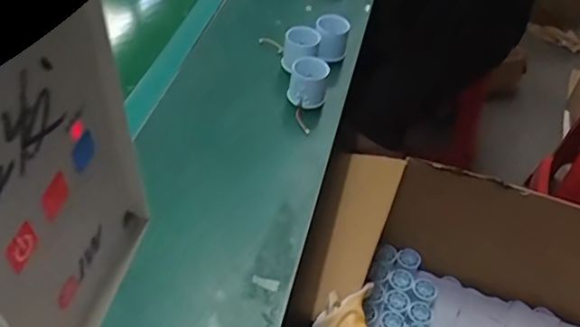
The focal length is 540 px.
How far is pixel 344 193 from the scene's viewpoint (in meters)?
1.150

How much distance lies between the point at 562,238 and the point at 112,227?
1.367 m

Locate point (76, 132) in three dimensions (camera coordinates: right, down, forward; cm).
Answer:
(-6.7, -1.0, 17.0)

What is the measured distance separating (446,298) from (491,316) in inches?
4.79

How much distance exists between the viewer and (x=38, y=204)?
0.518 ft

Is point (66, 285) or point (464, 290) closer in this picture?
point (66, 285)

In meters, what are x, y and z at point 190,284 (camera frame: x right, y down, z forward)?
(-0.105, 0.126, 0.571)

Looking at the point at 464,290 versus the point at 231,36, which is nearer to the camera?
the point at 231,36

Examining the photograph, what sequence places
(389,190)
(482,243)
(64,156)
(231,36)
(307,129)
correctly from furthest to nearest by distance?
(482,243), (389,190), (231,36), (307,129), (64,156)

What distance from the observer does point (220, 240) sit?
60.7 centimetres

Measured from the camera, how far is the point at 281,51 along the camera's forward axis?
0.868m

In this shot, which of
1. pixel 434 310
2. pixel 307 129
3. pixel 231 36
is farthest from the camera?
pixel 434 310

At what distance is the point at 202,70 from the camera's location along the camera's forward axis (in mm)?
788

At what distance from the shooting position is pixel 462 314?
4.360 feet

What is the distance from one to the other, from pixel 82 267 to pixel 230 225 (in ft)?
1.410

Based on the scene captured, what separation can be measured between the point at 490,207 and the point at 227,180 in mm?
878

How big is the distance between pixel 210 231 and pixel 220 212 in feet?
0.094

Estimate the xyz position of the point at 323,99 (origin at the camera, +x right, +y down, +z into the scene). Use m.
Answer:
(0.050, -0.094, 0.802)

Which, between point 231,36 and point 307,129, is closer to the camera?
point 307,129

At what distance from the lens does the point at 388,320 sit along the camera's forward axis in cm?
125.1

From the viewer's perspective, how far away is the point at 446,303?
132.9 cm

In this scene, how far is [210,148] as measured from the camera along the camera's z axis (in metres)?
0.690

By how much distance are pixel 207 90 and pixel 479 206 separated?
2.797 ft
